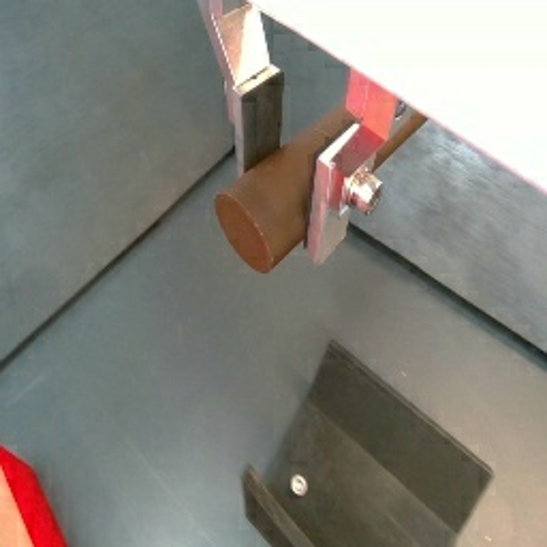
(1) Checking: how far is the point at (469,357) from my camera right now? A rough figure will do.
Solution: approximately 11 inches
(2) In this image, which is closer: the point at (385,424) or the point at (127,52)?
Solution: the point at (385,424)
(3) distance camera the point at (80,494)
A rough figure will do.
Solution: approximately 9 inches
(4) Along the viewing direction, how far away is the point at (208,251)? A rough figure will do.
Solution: approximately 13 inches
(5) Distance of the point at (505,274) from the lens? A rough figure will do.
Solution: approximately 12 inches
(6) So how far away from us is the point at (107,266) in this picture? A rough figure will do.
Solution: approximately 13 inches
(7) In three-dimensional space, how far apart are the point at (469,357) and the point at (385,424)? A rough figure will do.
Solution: approximately 4 inches
